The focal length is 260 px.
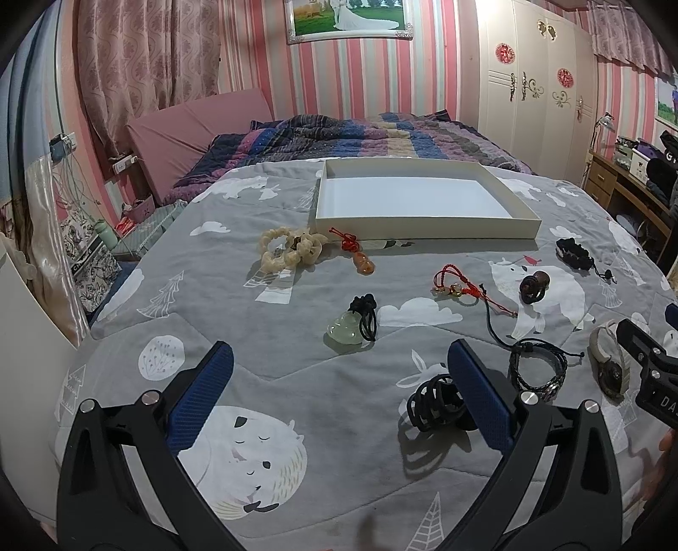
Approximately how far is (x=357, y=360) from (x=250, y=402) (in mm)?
93

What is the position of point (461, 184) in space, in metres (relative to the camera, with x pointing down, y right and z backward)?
(-0.172, 0.245, -0.460)

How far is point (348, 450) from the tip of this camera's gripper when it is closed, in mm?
90

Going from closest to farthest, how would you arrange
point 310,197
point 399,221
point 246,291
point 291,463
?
point 291,463
point 246,291
point 399,221
point 310,197

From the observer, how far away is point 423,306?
24.3 cm

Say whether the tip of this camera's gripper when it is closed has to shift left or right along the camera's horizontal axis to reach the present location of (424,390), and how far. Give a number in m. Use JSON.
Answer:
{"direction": "right", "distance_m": 0.056}

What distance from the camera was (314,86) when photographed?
95.31 inches

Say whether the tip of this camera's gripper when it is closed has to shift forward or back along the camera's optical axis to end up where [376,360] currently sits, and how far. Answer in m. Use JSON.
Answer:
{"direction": "forward", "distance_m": 0.074}

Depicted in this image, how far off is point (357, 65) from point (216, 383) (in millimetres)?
3132

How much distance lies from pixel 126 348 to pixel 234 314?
0.461ft

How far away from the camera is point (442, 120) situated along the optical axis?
2.404 m

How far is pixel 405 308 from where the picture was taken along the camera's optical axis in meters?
0.243

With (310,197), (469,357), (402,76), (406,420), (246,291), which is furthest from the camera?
(402,76)

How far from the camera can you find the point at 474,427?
14.2cm

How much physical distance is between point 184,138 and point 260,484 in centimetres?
191.6

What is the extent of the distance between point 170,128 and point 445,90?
2.728 metres

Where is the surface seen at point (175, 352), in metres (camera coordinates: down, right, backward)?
(0.079, -0.160, -0.211)

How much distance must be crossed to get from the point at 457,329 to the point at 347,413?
4.89 inches

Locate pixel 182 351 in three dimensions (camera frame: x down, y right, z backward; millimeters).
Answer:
(78, -150, -212)

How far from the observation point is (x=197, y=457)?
0.451 feet

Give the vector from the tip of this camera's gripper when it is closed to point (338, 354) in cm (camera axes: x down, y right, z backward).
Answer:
(3.5, 0.0, -8.0)

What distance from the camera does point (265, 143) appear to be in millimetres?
1564

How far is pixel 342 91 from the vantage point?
2.439 metres

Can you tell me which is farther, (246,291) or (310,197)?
(310,197)

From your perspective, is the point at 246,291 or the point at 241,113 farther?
the point at 241,113

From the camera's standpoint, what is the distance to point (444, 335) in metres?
0.215

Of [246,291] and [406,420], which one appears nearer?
[406,420]
